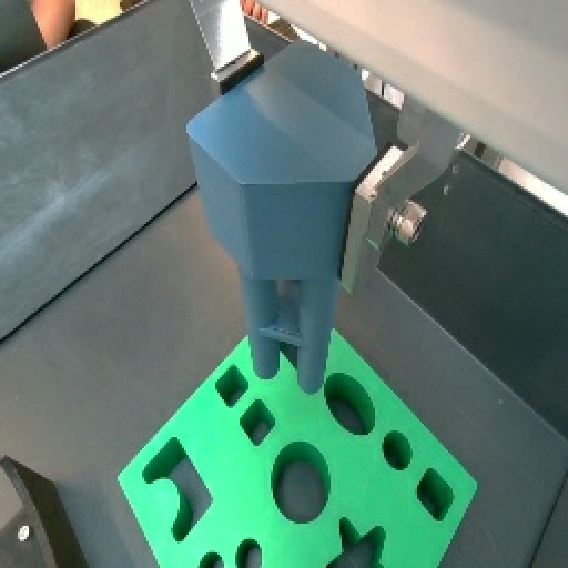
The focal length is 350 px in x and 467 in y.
shallower of point column 402, row 249 and point column 109, row 227 ... point column 402, row 249
point column 240, row 54 distance from lens ... 13.7 cm
depth order point column 533, row 313 vs point column 384, row 336 - farther ... point column 384, row 336
point column 431, row 331 camera range ... 42.4 cm
distance from camera to point column 427, row 473 ... 31.7 cm
